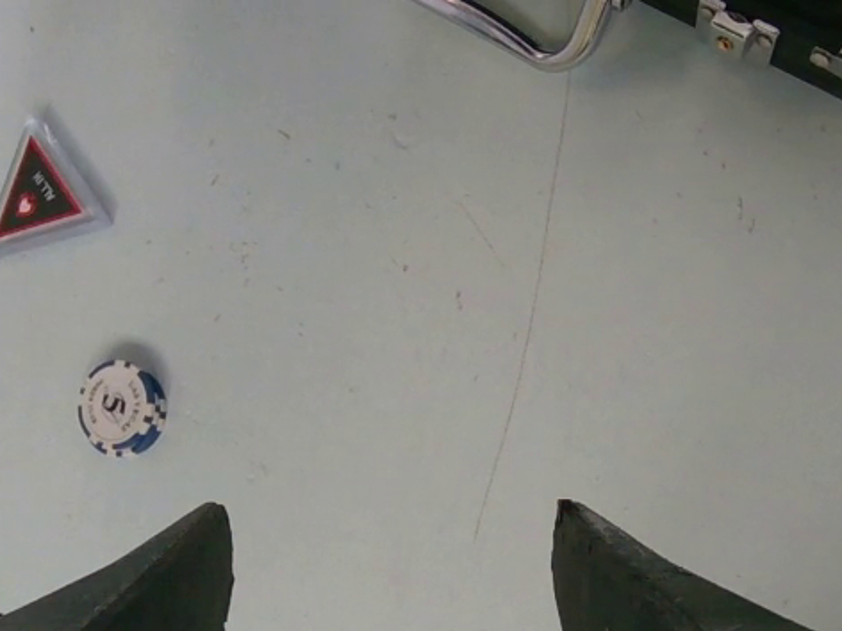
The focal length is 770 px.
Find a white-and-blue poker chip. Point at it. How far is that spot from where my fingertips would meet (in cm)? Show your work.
Where the fingertips would meet: at (390, 519), depth ≈ 14.9 cm
White-and-blue poker chip: at (122, 409), depth ≈ 33.9 cm
Forward = object depth − fingertip depth = 33.9 − 14.9 = 19.0 cm
Right of the fingertips ≈ -12.0 cm
Down from the fingertips ≈ -2.7 cm
Total distance = √(forward² + right² + down²) = √(19.0² + (-12.0)² + (-2.7)²) = 22.6 cm
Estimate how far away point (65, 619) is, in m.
0.09
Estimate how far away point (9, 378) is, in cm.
37.2
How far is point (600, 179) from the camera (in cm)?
28.7
